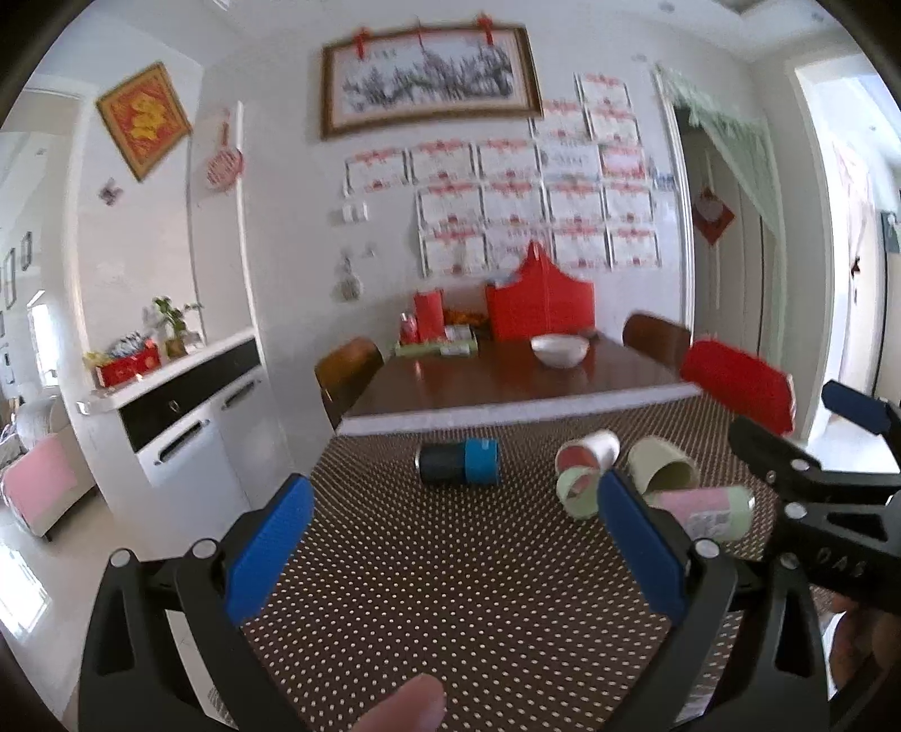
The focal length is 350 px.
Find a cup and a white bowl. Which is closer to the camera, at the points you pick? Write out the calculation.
Cup: pixel (596, 451), depth: about 41.4 cm
White bowl: pixel (564, 354), depth: about 89.7 cm
Compare the depths: 41.4 < 89.7
Closer to the camera: cup
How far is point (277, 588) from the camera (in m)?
0.300
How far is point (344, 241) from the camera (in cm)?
136.4
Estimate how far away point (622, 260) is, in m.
1.372
